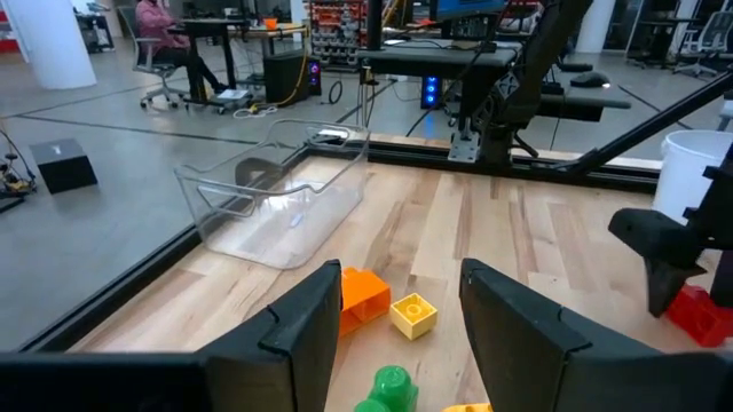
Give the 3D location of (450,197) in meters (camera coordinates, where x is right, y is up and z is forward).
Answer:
(0.130, 0.020, 0.598)

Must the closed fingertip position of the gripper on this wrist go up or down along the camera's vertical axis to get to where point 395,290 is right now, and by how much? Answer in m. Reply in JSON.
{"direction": "down", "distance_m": 0.068}

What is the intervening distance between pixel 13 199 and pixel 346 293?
3.153m

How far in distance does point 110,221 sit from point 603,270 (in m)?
2.579

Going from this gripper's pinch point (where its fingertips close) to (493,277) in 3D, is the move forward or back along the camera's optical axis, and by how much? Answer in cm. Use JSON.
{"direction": "back", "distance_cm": 1.9}

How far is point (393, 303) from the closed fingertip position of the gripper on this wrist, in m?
0.283

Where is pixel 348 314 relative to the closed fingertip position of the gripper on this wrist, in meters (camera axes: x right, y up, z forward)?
(-0.029, -0.076, 0.230)

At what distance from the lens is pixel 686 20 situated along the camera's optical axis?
4747mm

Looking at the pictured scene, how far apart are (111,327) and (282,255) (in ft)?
0.574

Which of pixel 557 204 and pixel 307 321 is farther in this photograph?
pixel 557 204

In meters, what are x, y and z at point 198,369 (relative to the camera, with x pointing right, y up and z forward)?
(-0.016, -0.015, 0.035)

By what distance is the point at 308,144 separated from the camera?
0.733 metres

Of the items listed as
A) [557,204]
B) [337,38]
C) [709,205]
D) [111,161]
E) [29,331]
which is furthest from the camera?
[337,38]

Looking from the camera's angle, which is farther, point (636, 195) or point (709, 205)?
point (636, 195)

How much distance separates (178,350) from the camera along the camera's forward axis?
1.084ft

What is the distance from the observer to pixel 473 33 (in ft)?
4.158

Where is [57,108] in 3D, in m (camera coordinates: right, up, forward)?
(-3.646, 1.187, 4.290)

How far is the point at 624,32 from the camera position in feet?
16.821

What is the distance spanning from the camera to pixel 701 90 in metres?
0.551

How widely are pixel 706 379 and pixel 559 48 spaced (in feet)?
1.918

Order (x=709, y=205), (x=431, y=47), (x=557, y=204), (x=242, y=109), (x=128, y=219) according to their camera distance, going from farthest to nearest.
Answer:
(x=242, y=109) → (x=128, y=219) → (x=431, y=47) → (x=557, y=204) → (x=709, y=205)

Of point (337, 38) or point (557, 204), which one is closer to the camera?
point (557, 204)

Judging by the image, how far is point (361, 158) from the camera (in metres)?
0.540

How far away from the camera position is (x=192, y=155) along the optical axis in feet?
10.363

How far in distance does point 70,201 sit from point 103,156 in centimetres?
84.3

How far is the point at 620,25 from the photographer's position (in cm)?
509.9

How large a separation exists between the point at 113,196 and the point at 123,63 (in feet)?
14.067
